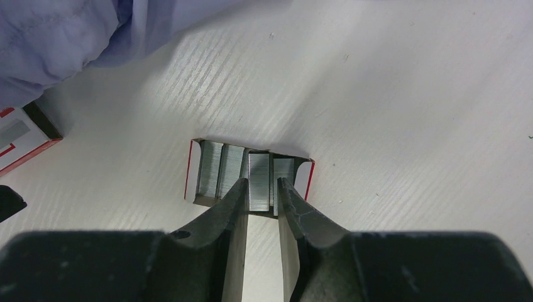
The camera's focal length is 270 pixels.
Ignoring sideways offset, the red-and-white cardboard box at (30,134) is ahead of the fingertips along the approach axis by 25 millimeters.
The lateral correction needed for the red-and-white cardboard box at (30,134) is to the left.
